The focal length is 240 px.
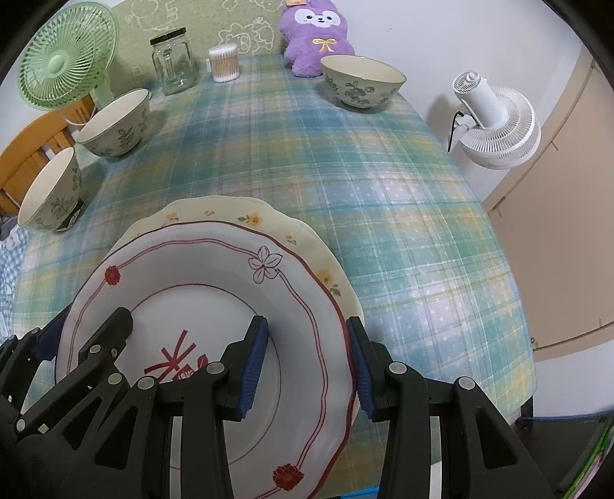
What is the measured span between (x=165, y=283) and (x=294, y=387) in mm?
100

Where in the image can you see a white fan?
(495, 123)

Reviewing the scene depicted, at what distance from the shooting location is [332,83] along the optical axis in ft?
0.817

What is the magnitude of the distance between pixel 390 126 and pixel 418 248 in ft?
0.650

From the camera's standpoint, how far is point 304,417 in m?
0.088

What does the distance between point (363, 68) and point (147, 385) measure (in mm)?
434

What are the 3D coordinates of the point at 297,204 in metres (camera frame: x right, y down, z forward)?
(-0.007, -0.053, 0.211)

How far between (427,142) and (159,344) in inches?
14.77

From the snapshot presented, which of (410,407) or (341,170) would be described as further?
(341,170)

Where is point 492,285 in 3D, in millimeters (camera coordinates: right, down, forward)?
(193, 23, 187)

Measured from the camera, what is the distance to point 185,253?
129 millimetres

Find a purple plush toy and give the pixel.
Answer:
[315,34]

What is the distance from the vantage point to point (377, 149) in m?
0.253

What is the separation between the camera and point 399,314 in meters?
0.174

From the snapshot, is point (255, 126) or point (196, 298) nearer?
point (196, 298)

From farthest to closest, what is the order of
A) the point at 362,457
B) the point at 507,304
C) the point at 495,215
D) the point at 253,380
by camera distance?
the point at 495,215, the point at 507,304, the point at 362,457, the point at 253,380

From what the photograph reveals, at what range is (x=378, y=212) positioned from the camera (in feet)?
0.699

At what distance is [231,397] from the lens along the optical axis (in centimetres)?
6.5

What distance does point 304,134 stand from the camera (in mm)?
259
